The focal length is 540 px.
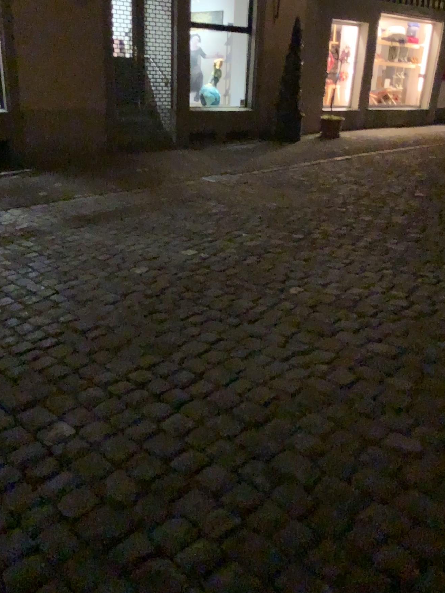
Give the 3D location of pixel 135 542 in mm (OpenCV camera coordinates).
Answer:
(-270, 762, 1687)

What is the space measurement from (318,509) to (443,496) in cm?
42

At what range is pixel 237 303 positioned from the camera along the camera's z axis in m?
3.42

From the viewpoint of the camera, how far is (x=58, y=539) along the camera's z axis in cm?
171

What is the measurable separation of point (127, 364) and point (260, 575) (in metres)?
1.39

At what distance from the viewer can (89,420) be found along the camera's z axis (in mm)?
2290

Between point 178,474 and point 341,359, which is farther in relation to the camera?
point 341,359

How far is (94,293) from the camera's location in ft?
12.1

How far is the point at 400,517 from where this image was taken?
1.73 m

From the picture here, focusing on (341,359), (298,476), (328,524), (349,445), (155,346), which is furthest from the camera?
(155,346)

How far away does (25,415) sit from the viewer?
236 centimetres

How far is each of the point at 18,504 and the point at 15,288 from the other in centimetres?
231

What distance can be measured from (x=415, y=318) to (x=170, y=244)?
2317 millimetres

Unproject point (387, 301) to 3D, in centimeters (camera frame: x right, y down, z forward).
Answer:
(103, 3, 336)

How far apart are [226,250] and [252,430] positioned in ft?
8.24

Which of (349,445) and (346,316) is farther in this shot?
(346,316)

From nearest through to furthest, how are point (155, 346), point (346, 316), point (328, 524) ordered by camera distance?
point (328, 524) < point (155, 346) < point (346, 316)

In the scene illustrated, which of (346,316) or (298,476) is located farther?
(346,316)

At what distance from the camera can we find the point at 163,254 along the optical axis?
444 cm

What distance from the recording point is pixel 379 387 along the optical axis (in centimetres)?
244

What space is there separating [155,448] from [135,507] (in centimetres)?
30

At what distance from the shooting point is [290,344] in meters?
2.86

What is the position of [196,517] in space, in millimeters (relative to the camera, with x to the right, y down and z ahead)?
(-85, 720, 1772)
